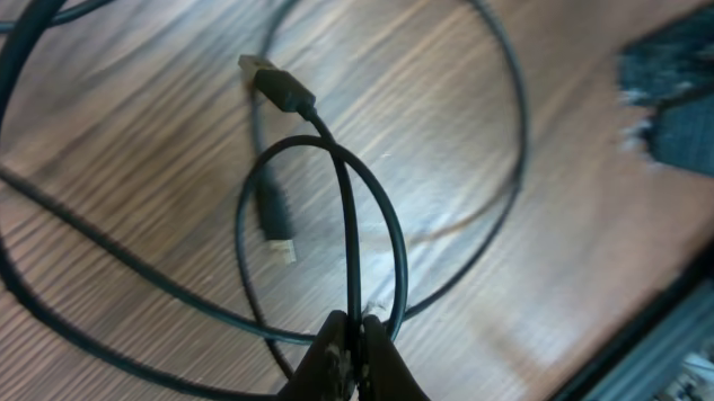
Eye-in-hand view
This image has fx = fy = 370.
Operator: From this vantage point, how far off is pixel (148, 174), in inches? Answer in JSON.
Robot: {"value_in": 6.5}
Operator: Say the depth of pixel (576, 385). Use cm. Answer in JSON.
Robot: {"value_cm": 28.9}
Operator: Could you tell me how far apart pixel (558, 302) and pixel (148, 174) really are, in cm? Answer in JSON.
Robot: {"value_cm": 27.7}
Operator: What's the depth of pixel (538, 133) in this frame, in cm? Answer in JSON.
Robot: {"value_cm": 21.7}
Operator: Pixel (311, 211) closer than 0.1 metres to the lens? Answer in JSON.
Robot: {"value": false}
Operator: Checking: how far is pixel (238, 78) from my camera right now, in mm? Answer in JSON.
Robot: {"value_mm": 164}
